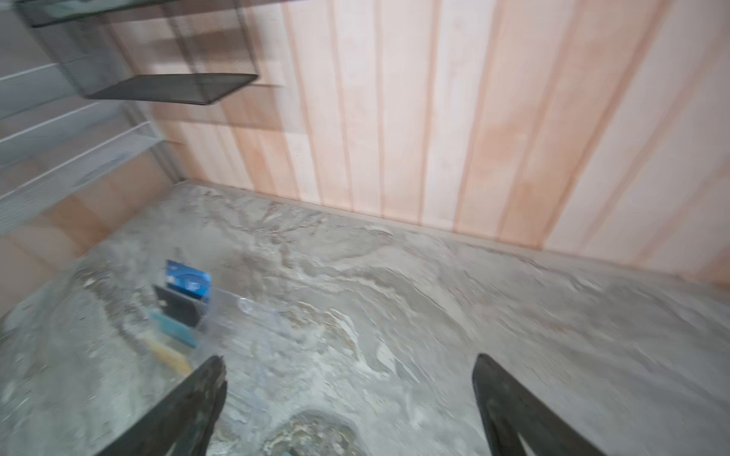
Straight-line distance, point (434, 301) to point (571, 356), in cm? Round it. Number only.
16
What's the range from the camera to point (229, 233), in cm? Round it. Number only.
54
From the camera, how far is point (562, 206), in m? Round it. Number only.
0.38
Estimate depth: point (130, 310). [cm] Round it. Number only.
44
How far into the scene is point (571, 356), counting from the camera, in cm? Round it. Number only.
30
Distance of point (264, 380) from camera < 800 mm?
yes
